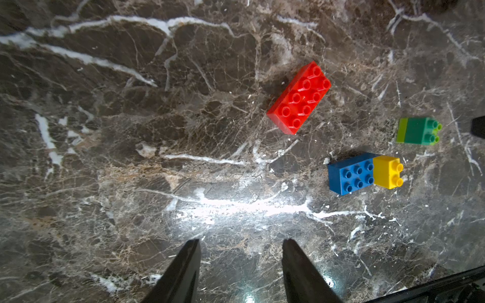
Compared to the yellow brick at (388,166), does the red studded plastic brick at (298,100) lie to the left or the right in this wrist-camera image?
left

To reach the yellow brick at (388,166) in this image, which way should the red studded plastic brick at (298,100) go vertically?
down

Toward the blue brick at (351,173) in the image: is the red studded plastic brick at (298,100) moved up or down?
down

